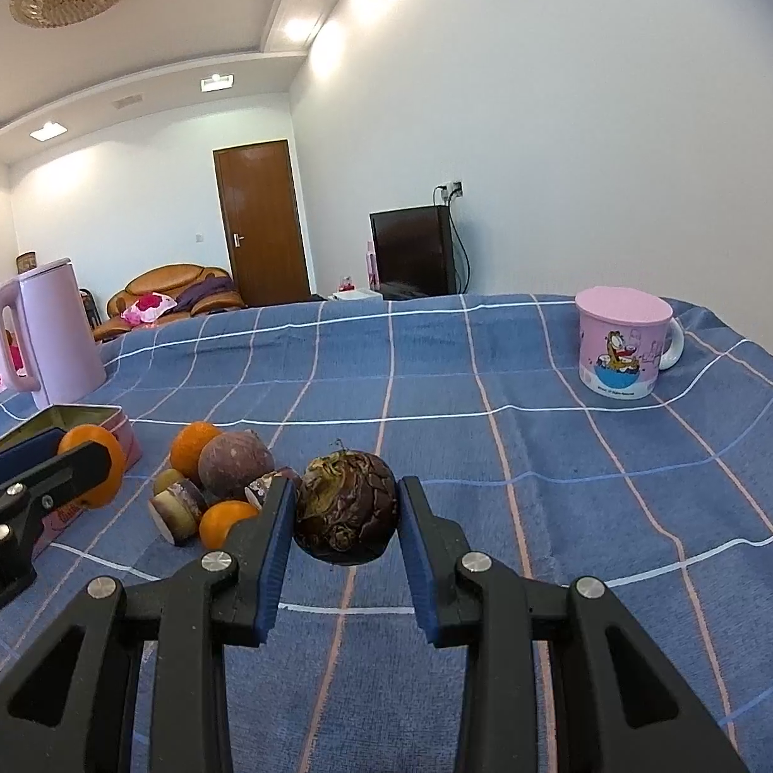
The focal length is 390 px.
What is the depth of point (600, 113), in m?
0.71
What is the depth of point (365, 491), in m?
0.11
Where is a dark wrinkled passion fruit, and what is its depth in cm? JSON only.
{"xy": [345, 508], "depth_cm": 10.4}
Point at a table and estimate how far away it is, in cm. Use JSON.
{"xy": [590, 520], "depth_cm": 17.7}
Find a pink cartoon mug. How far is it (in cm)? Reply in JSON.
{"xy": [624, 344], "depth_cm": 26.8}
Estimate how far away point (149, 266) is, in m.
3.81
